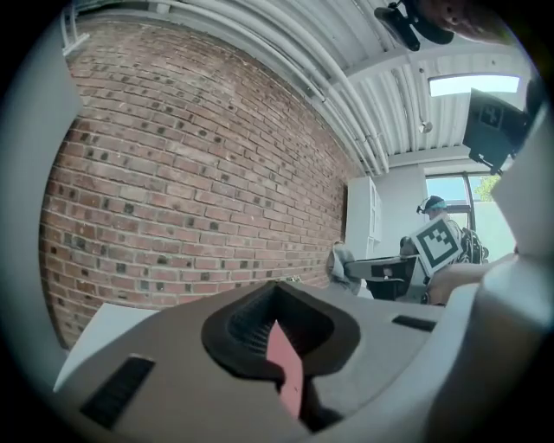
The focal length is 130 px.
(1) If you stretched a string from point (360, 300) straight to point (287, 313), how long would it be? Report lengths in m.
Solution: Estimated: 0.052 m.
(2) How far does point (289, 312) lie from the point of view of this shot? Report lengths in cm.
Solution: It's about 8.3 cm away.
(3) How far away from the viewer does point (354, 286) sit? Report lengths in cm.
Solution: The depth is 20.6 cm.
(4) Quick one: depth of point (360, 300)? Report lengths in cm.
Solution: 6.6 cm or so.
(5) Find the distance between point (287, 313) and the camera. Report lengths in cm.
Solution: Maybe 8.4 cm.
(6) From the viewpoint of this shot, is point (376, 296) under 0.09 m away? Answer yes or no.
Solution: No
